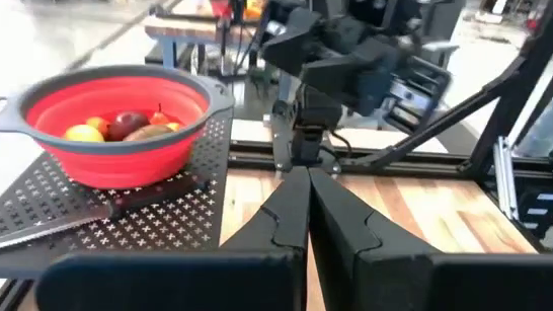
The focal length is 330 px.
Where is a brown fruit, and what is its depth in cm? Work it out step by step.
Position in the image: (131, 120)
Edge pixels: (107, 134), (143, 113)
Apparent span = sqrt((143 - 107)**2 + (134 - 113)**2) = 42 px
Real span ~ 4.7 cm
Distance = focal length * real span / apparent span = 330 * 4.7 / 42 = 36.9 cm
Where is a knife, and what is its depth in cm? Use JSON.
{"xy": [151, 195], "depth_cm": 33.0}
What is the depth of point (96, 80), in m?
0.41
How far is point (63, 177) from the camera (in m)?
0.35
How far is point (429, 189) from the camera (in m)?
0.64
